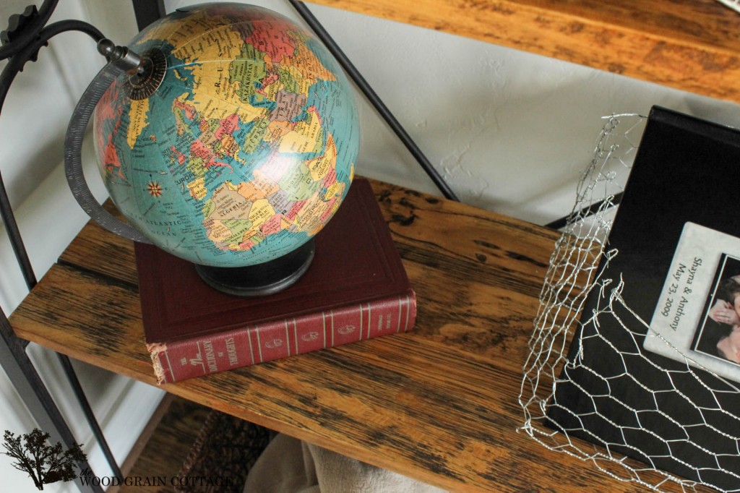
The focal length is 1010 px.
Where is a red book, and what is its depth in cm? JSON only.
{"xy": [285, 316], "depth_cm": 82.9}
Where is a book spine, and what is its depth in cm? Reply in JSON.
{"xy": [281, 339], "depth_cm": 84.0}
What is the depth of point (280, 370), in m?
0.855
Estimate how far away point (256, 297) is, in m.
0.843
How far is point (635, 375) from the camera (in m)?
0.771
